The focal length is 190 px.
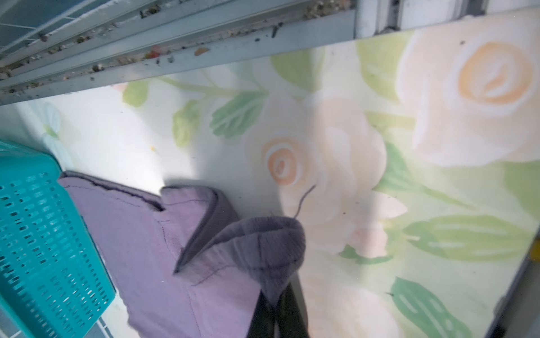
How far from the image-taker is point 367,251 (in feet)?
0.388

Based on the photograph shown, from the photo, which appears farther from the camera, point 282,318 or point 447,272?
point 447,272

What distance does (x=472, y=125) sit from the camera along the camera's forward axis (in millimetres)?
79

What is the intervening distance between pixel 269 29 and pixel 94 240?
39.9 centimetres

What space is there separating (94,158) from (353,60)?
291 millimetres

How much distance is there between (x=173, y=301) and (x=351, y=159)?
29.2cm

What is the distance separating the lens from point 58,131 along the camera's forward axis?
245 mm

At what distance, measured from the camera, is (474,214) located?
8.9cm

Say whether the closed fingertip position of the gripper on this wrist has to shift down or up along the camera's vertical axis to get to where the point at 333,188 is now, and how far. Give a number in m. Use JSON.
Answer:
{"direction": "up", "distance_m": 0.042}

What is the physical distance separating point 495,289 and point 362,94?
0.374 feet

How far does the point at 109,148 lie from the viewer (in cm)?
20.7

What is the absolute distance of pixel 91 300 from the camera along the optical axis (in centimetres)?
32.2

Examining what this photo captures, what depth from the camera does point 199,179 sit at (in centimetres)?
16.2

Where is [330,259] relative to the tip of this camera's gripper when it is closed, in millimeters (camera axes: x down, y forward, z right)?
(5, 38, 41)

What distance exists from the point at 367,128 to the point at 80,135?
307 millimetres

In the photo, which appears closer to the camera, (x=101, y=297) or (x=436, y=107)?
(x=436, y=107)

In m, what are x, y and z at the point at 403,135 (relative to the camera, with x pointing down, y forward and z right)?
(-0.017, 0.090, 0.062)

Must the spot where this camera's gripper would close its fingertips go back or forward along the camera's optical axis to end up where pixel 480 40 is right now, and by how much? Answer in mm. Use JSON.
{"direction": "back", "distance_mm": 24}

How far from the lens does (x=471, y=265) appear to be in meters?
0.096

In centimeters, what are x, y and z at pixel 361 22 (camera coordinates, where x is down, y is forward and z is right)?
(-7.1, 9.6, 4.5)

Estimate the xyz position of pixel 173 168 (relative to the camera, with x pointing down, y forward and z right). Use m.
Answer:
(-0.005, 0.171, -0.090)

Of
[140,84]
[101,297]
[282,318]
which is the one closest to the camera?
[282,318]

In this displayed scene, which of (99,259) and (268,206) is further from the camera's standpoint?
(99,259)

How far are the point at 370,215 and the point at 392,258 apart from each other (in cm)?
3.0

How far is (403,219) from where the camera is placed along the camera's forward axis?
4.05 inches

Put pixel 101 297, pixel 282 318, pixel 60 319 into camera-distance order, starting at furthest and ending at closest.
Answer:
pixel 101 297 → pixel 60 319 → pixel 282 318

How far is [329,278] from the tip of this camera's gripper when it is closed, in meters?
0.065
